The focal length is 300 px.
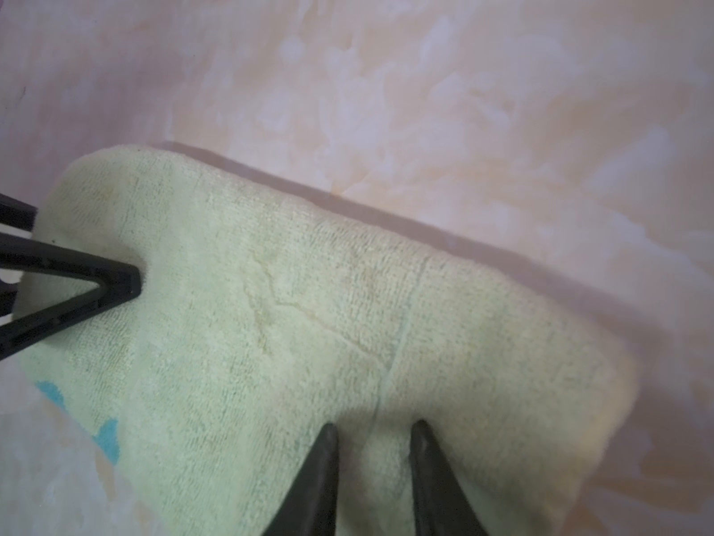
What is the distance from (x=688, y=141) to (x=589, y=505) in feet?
0.321

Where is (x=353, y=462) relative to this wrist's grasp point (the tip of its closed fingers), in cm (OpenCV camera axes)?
(-0.5, 0.8, 0.1)

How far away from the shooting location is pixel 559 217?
9.0cm

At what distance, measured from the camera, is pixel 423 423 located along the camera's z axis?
0.089m

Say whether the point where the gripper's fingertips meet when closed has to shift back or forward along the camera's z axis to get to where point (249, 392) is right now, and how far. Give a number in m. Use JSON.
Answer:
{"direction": "forward", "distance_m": 0.022}

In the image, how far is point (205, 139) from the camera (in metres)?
0.174

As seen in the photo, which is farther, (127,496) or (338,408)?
(127,496)

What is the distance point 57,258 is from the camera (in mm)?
129

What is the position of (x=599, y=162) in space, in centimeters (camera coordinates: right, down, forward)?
(7.4, -3.0, 8.8)

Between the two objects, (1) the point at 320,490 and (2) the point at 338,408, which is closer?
(1) the point at 320,490

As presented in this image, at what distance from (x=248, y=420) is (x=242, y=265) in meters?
0.056

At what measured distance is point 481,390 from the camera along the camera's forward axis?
8.4 centimetres

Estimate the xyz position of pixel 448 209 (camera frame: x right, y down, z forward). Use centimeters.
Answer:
(3.3, -1.9, 10.6)

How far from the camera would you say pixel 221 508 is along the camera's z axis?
11.7 cm

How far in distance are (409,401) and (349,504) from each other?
37 millimetres

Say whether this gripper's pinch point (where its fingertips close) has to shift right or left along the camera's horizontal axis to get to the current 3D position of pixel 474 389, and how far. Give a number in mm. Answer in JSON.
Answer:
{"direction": "right", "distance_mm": 30}

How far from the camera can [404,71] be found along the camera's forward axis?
0.123 m

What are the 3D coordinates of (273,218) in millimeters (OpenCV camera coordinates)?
(-33, -18, 121)

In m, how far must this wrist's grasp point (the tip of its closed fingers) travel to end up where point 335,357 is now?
0.026

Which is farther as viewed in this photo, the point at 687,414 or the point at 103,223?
the point at 103,223

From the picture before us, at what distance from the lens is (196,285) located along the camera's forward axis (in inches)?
5.39

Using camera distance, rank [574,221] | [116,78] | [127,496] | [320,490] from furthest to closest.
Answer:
[116,78], [127,496], [574,221], [320,490]

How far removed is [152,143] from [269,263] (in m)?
0.142

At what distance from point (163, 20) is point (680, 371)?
1.050ft

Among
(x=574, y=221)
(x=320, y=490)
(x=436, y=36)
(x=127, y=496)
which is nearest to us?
(x=320, y=490)

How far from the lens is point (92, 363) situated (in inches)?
6.19

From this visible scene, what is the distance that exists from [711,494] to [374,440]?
84 mm
